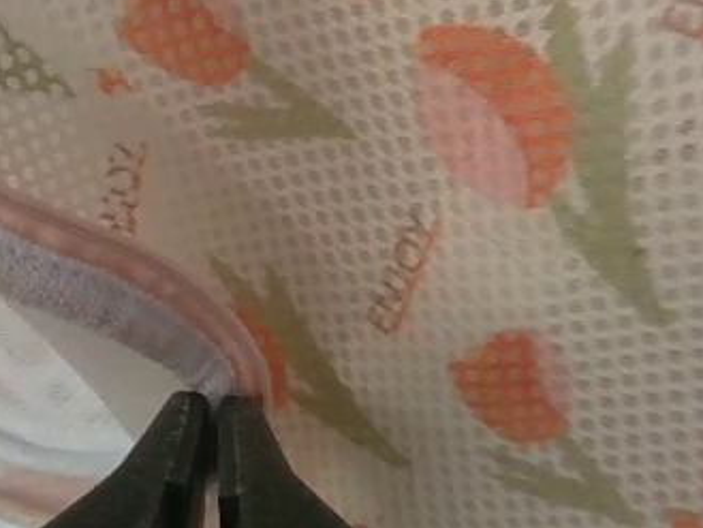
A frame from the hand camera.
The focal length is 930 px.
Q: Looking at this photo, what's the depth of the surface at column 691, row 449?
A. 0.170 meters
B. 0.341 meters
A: A
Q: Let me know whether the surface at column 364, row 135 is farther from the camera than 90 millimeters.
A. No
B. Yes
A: B
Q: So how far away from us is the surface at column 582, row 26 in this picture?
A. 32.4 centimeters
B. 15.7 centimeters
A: B
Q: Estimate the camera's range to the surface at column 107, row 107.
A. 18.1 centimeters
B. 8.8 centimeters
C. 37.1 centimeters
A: A
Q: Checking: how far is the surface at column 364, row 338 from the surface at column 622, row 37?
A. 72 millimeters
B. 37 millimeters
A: A
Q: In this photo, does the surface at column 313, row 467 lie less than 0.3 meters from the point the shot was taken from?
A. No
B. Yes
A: B
